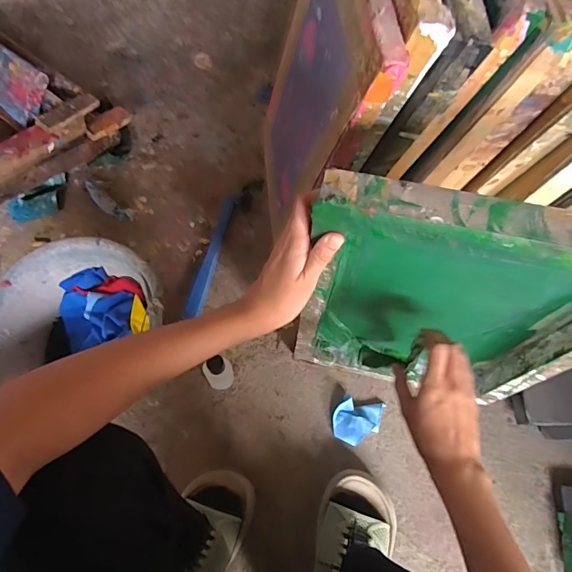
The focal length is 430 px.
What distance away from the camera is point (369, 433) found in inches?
24.93

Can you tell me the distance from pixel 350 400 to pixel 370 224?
15.26 inches

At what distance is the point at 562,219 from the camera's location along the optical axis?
0.314m

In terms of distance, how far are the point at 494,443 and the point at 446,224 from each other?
0.474 meters

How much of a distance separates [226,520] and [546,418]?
438mm

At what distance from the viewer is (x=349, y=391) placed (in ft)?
2.193

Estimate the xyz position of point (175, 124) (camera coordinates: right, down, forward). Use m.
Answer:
(-0.223, -0.319, 0.871)

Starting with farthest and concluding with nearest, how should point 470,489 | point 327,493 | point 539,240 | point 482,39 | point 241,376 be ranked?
point 241,376
point 327,493
point 482,39
point 470,489
point 539,240

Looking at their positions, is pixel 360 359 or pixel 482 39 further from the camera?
pixel 360 359

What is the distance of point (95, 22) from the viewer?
3.227 ft

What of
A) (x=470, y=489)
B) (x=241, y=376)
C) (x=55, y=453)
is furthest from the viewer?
(x=241, y=376)

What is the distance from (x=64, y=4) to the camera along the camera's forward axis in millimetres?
1012

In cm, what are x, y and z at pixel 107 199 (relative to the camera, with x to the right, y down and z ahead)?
(-33.4, -15.7, 79.4)

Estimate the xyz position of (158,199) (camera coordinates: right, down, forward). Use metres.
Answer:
(-0.238, -0.156, 0.796)

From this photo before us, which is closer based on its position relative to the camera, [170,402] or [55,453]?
[55,453]

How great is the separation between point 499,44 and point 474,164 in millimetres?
167

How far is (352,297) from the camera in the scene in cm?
52.7

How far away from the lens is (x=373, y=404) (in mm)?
656

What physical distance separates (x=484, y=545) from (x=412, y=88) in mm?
443

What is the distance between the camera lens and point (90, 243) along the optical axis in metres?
0.594

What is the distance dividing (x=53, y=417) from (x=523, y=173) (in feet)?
2.008

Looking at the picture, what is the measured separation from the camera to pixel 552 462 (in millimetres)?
632
